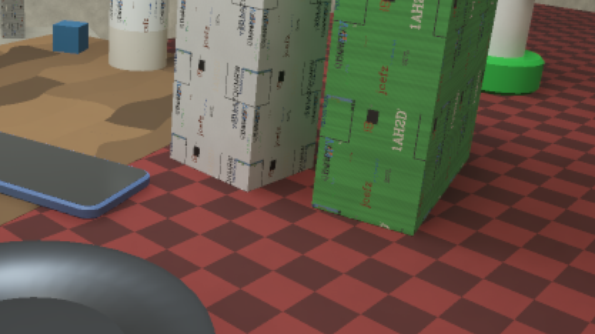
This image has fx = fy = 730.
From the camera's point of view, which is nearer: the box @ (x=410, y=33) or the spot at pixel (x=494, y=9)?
box @ (x=410, y=33)
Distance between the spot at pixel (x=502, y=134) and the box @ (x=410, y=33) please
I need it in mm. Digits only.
263
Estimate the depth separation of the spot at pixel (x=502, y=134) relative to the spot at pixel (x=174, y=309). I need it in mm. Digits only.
320
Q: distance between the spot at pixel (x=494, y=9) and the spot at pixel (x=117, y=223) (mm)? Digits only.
298
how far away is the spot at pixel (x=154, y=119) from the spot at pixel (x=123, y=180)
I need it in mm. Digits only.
146
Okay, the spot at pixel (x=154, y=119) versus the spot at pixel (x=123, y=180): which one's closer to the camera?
spot at pixel (x=123, y=180)
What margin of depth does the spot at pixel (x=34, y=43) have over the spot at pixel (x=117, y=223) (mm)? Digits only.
371
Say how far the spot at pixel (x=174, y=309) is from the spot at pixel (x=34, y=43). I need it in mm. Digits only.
559
